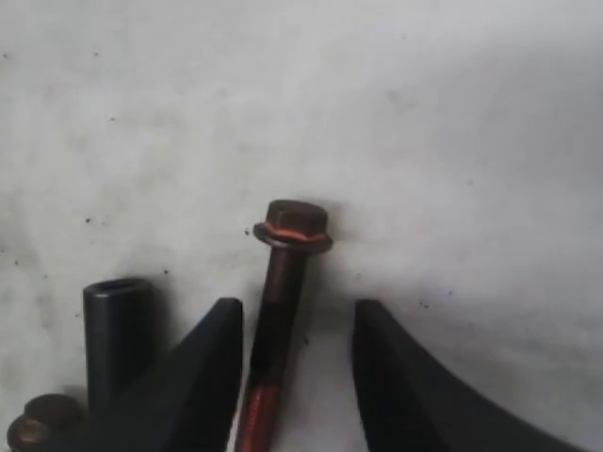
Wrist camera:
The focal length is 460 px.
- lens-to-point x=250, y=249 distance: 133 mm.
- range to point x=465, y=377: 122 mm.
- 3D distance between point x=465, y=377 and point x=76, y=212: 123 mm.
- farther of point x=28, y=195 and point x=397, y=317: Point x=28, y=195.
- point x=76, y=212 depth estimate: 145 mm.
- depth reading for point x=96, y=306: 127 mm.
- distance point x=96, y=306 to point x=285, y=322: 52 mm.
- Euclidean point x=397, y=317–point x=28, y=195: 120 mm.
